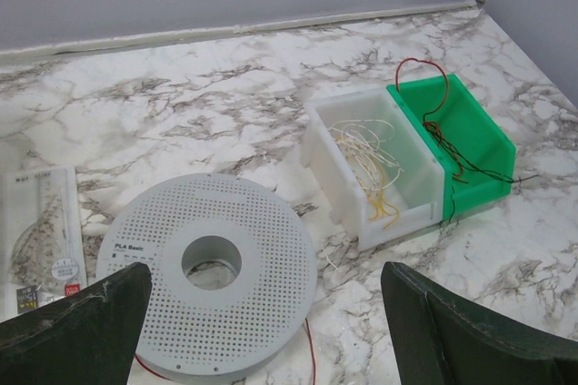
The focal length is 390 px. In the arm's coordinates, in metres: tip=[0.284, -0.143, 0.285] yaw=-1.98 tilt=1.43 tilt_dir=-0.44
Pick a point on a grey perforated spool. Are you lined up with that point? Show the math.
Grey perforated spool: pixel (212, 271)
Going straight down, the gripper lands at: (231, 373)
Offset right in the image ~ -0.024 m
Offset up in the image ~ 0.118 m
Image right, in the arm's axes = (cos(yaw), sin(yaw)) = (cos(-1.98), sin(-1.98)) = (-0.398, -0.917)
Image up, in the arm's axes = (-sin(yaw), cos(yaw)) = (0.917, -0.398)
Move = offset right * image right + offset up * image up = -0.024 * (-0.398, -0.917) + 0.118 * (0.917, -0.398) = (0.118, -0.025) m
Target = tip + move = (0.284, -0.143) + (0.118, -0.025) = (0.402, -0.168) m
Distance to move = sqrt(0.118**2 + (-0.025)**2) = 0.121 m
Lined up (within 0.02 m)? 0.121 >= 0.02, so no
